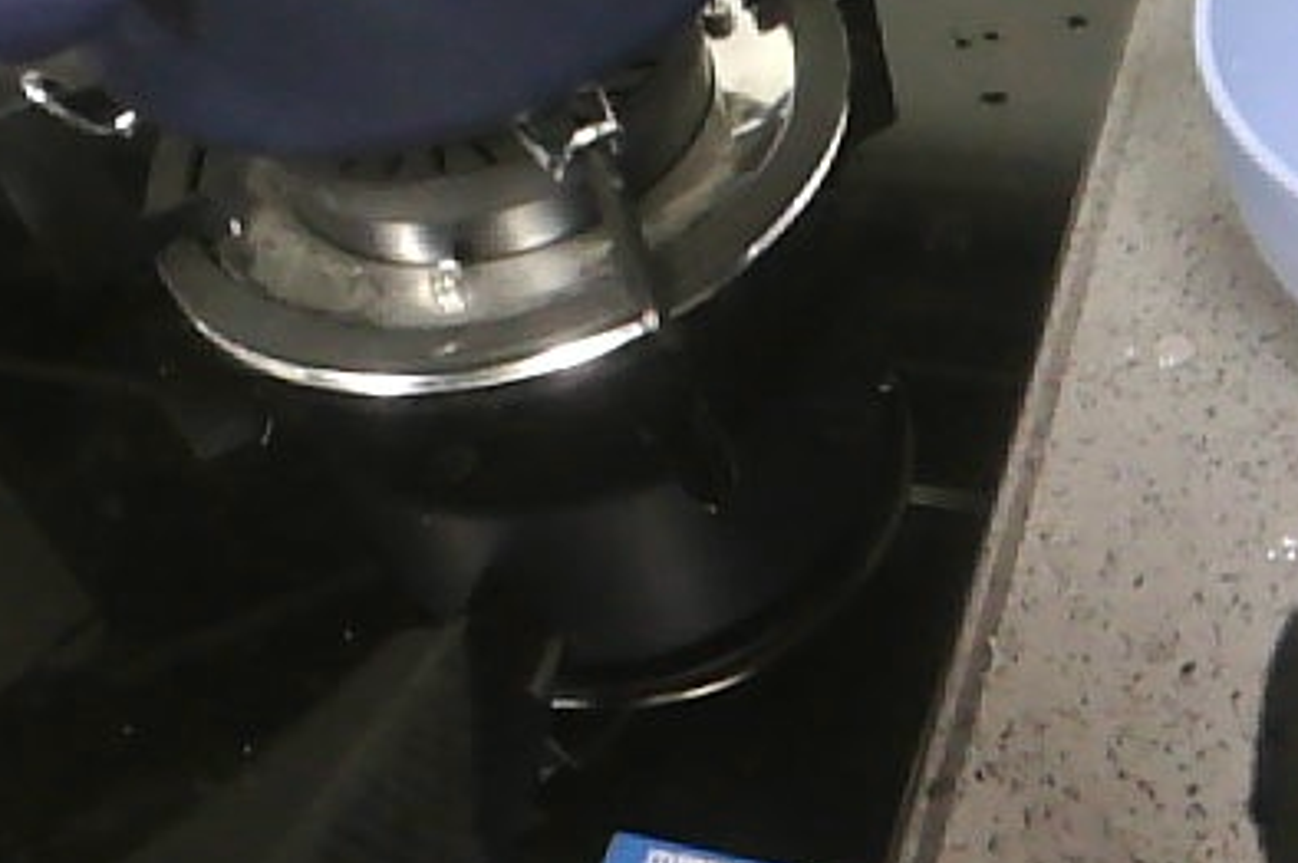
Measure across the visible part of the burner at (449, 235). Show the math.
Physical size ≈ 16.2 cm
Opposite edges: (187, 313), (847, 117)
Size in the image = √((847 − 187)² + (313 − 117)²) = 688 px
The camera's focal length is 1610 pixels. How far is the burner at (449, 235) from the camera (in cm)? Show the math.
Distance from the camera = focal length × physical size ÷ size in the image = 1610 × 16.2 ÷ 688 = 37.9 cm
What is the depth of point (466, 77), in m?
0.311
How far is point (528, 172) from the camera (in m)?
0.360
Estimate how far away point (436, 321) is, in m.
0.365
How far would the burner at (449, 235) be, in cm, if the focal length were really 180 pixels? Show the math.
Distance from the camera = focal length × physical size ÷ size in the image = 180 × 16.2 ÷ 688 = 4.2 cm
